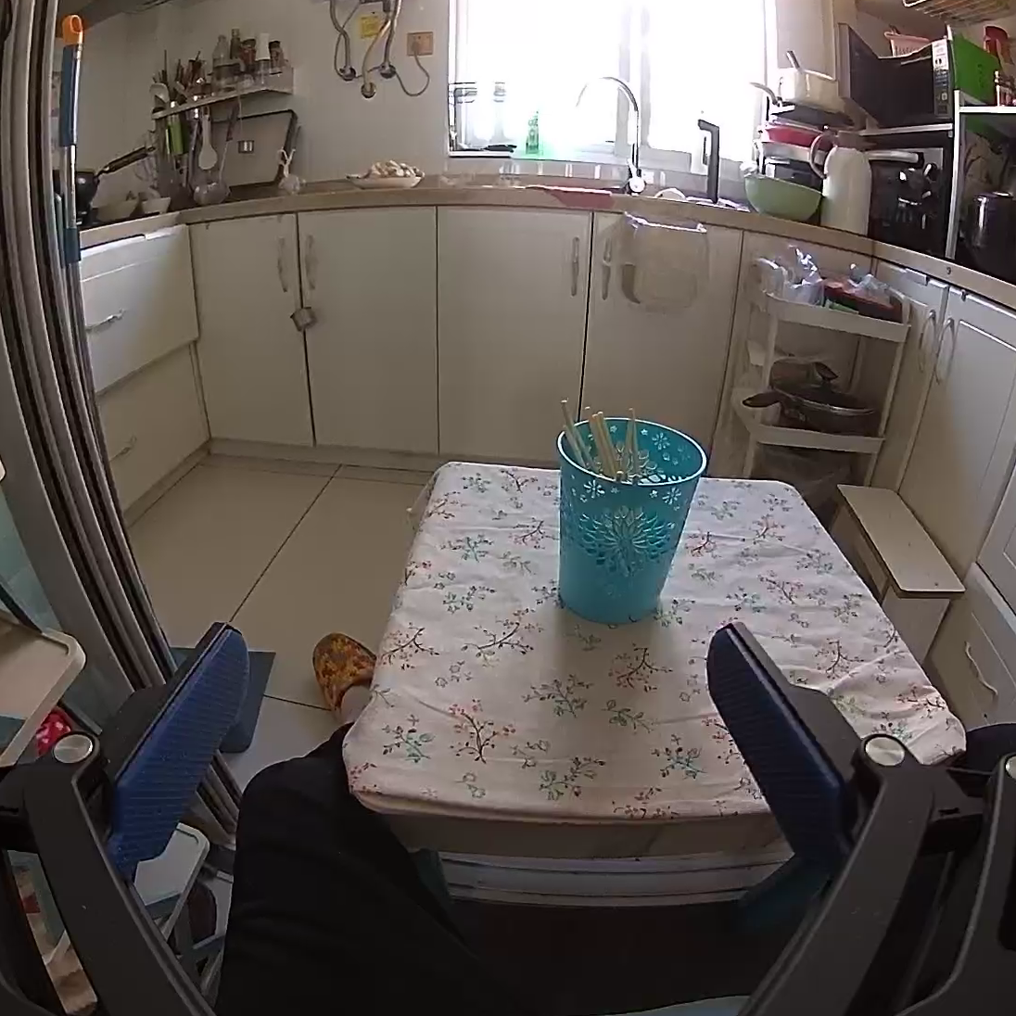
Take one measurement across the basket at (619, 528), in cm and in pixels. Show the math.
True span ≈ 10.7 cm
Edges: (560, 522), (685, 521)
Apparent span = sqrt((685 - 560)^2 + (522 - 521)^2) = 125 px
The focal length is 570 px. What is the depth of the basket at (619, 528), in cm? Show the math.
Depth = focal length * true span / apparent span = 570 * 10.7 / 125 = 48.8 cm
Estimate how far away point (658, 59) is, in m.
1.468
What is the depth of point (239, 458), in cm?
166.7
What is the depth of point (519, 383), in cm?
143.9
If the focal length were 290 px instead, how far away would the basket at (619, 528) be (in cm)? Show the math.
Depth = focal length * true span / apparent span = 290 * 10.7 / 125 = 24.8 cm
